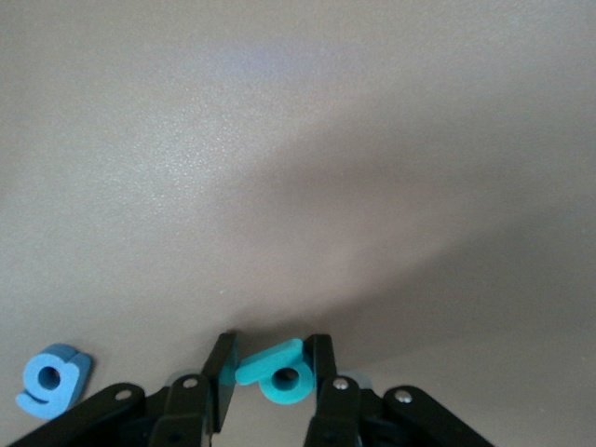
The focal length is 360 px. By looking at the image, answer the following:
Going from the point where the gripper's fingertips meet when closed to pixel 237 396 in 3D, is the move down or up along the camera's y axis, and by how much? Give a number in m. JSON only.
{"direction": "down", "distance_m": 0.019}

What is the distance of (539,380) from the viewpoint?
15.3cm

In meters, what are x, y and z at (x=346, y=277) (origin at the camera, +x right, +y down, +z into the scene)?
(0.019, 0.022, 0.151)

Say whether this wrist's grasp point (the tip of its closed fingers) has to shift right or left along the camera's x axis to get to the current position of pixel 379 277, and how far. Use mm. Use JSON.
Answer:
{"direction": "right", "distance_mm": 44}

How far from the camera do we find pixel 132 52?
0.14m

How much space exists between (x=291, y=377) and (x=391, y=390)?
0.170 ft

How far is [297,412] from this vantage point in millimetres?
163

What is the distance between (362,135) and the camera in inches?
5.56

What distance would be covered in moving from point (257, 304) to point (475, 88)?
0.12 metres

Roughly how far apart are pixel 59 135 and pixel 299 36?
10.7cm

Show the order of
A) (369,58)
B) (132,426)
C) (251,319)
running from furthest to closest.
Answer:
1. (251,319)
2. (369,58)
3. (132,426)

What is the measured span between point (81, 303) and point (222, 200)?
0.08m

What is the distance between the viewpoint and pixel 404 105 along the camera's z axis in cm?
13.8

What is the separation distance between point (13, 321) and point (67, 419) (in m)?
0.10

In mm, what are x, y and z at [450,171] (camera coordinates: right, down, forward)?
(59, -21, 141)

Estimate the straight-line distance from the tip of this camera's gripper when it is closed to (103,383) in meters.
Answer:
0.08

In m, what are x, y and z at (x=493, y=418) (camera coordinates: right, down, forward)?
(0.085, 0.085, 0.157)

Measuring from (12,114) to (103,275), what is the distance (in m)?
0.08

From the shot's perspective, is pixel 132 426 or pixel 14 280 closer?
pixel 132 426

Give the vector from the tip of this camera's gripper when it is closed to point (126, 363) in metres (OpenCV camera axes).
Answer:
(-0.070, 0.004, 0.001)

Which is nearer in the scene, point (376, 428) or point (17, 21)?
point (376, 428)

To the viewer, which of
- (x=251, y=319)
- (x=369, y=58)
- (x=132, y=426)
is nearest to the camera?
(x=132, y=426)

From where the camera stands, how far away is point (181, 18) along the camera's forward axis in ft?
0.46

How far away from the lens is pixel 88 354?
0.17 meters

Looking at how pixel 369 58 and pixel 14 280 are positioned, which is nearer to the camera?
pixel 369 58

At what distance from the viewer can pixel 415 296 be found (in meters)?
0.15

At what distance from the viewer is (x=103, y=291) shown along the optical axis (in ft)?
0.52
